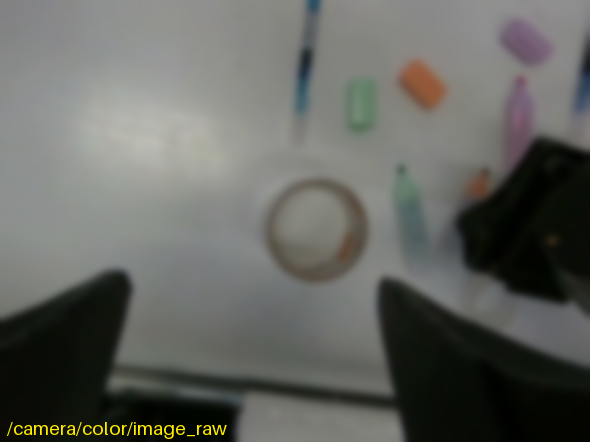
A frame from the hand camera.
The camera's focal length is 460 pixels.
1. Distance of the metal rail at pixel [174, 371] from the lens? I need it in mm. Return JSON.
{"answer_mm": 407}
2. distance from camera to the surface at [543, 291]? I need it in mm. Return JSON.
{"answer_mm": 321}
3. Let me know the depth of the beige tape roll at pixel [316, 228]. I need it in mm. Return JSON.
{"answer_mm": 418}
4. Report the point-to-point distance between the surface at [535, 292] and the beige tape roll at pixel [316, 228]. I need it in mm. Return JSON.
{"answer_mm": 179}
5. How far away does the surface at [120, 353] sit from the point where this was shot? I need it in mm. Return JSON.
{"answer_mm": 396}
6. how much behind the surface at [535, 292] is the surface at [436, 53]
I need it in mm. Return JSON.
{"answer_mm": 104}
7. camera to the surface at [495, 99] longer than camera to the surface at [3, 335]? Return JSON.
{"answer": true}
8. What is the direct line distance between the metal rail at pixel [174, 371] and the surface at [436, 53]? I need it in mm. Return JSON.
{"answer_mm": 372}
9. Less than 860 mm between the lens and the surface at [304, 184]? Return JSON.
{"answer": true}
